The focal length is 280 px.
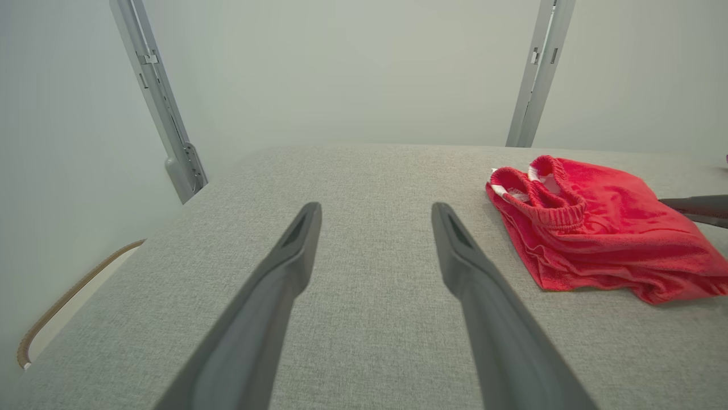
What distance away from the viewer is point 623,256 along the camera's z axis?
20.9 cm

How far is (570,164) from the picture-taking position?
28.7 centimetres

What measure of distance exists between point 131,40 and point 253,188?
1.838ft

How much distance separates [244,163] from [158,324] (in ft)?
1.001

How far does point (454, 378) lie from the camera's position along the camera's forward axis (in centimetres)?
18.4

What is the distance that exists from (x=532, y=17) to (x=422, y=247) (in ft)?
2.114

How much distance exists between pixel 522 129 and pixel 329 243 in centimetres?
69.3

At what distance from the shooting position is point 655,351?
0.186 m

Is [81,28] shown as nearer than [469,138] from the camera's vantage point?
Yes

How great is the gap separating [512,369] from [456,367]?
159 millimetres

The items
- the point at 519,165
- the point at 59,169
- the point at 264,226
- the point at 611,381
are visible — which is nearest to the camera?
the point at 611,381

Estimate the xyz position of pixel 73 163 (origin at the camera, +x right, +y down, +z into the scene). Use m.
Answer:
(-0.543, -0.063, 0.497)

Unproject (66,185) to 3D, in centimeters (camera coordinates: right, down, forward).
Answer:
(-54.4, -2.1, 48.5)

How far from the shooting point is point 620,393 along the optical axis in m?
0.171

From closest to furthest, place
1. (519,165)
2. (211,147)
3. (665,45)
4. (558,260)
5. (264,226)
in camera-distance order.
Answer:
(558,260) → (264,226) → (519,165) → (665,45) → (211,147)

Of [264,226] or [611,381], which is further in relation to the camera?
[264,226]

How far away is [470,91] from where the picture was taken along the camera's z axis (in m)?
0.703

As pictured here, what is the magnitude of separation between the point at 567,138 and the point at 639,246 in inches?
26.41

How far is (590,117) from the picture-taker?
0.701m

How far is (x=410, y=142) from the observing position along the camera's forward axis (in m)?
0.791

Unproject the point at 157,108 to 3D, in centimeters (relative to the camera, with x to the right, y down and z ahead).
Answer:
(-53.5, -23.1, 70.7)

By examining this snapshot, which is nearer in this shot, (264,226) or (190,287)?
(190,287)

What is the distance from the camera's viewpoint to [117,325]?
0.222 meters
